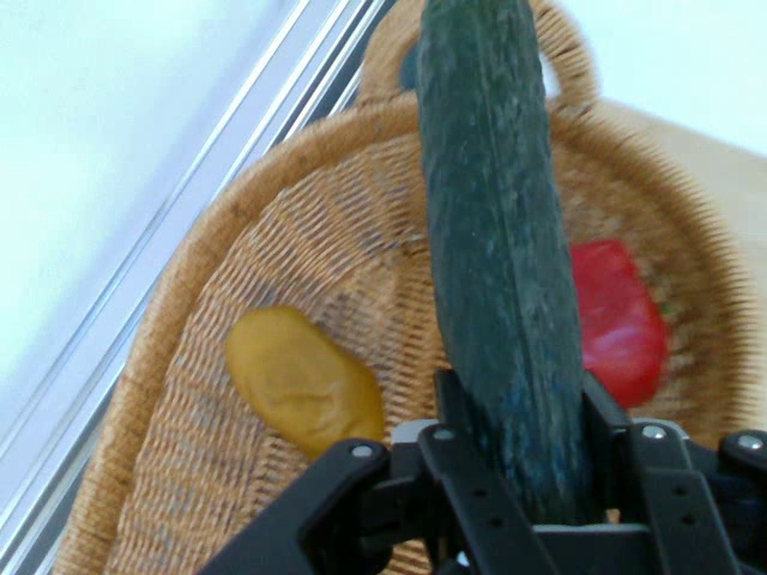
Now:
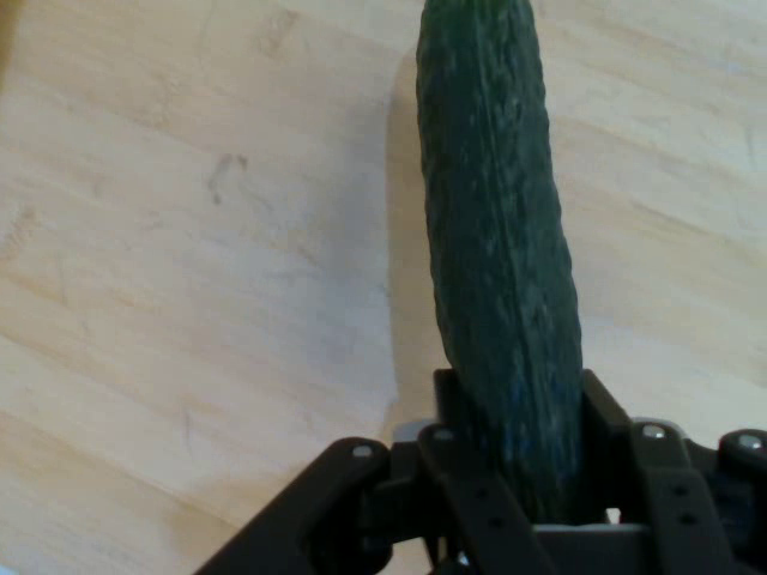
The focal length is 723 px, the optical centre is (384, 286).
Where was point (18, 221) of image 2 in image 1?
out of view
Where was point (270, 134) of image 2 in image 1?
out of view
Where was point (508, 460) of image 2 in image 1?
moved
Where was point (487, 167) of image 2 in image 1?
moved
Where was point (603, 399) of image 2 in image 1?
on the gripper
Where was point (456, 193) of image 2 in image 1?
moved
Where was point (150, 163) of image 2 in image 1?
out of view
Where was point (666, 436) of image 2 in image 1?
on the gripper
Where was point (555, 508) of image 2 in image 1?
moved
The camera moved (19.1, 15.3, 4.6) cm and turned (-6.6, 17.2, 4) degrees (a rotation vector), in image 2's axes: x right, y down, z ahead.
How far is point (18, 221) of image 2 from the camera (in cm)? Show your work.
In image 1: out of view, so can't triangulate
Depth by eye ~ 28.7 cm
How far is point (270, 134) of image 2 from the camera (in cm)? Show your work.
In image 1: out of view, so can't triangulate
Depth by eye ~ 28.9 cm
